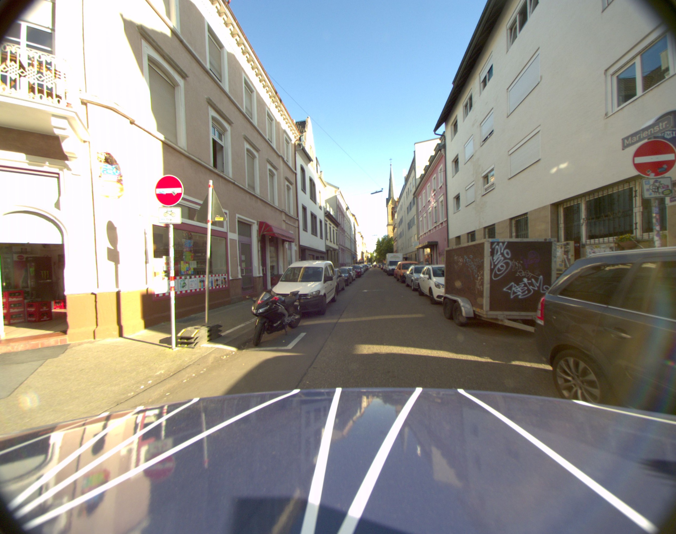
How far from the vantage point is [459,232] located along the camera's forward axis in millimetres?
17142

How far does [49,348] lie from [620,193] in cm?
1361

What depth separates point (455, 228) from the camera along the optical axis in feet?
58.7

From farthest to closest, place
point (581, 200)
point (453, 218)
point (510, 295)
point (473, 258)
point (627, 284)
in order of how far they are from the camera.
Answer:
point (453, 218), point (581, 200), point (473, 258), point (510, 295), point (627, 284)

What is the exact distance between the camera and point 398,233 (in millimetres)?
59844

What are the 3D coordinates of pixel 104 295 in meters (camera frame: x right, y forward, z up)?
(-5.12, 5.17, -0.57)

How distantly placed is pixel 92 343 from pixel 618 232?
41.7ft

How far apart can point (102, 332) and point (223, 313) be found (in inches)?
141

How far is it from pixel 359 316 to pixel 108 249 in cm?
680

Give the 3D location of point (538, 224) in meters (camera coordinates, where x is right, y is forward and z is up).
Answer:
(7.39, 8.78, 1.66)

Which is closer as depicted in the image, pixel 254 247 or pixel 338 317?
pixel 338 317

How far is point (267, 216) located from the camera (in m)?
13.2

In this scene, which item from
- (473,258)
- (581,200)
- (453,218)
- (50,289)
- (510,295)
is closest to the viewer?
(510,295)

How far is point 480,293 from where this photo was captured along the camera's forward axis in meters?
5.06

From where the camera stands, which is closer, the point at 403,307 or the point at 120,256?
the point at 120,256

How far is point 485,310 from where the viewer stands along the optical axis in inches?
189

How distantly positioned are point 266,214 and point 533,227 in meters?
12.2

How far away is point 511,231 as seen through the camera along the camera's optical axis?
10.7 meters

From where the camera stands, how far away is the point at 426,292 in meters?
9.56

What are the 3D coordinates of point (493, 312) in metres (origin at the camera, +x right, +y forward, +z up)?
(3.11, 4.80, -0.86)

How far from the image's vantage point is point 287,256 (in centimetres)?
1591

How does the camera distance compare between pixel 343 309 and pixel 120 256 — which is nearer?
pixel 120 256

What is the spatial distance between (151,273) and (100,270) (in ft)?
3.83
